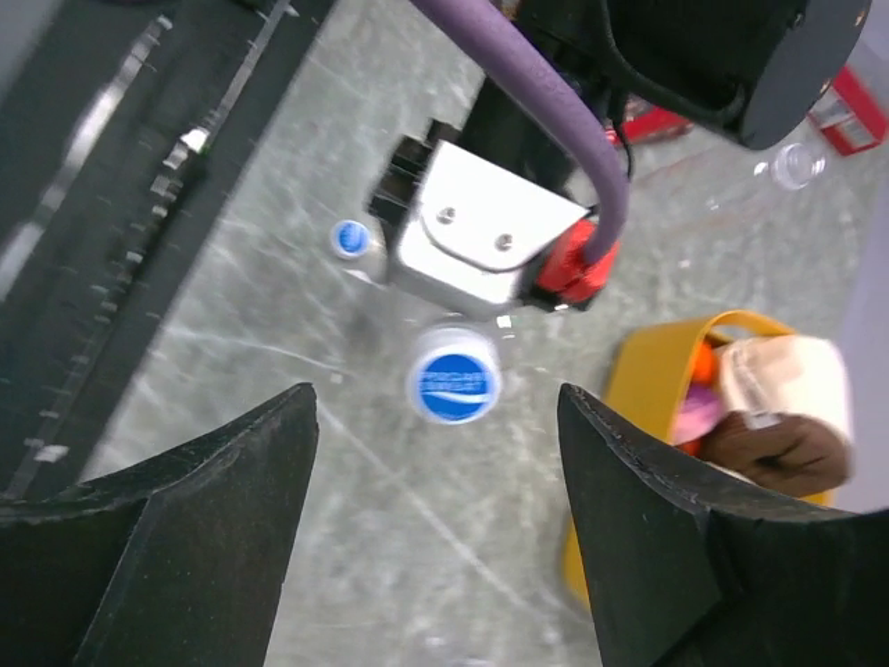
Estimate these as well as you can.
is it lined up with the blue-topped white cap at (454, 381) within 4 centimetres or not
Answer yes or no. Yes
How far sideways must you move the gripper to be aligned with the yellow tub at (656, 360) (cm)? 18.4 to the right
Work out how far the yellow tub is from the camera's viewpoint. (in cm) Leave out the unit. 48.9
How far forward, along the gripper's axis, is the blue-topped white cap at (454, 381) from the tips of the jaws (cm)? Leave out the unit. 1.9
